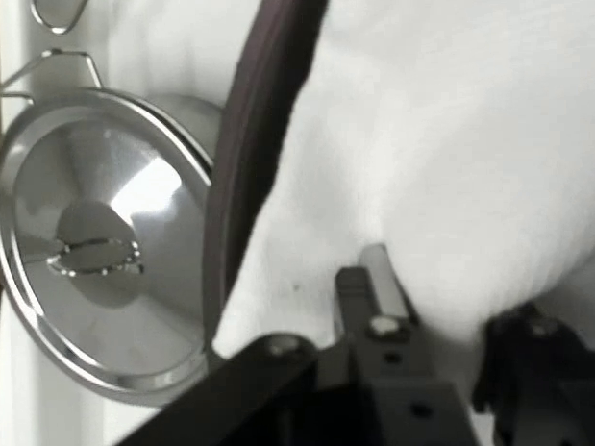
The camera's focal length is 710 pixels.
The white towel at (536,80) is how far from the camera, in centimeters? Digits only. 12.6
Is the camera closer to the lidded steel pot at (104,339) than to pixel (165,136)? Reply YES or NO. NO
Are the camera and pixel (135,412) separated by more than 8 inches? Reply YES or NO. YES
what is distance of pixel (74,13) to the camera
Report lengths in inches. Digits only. 9.6
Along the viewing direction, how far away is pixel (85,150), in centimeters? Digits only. 21.6
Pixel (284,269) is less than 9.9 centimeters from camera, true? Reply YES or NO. NO
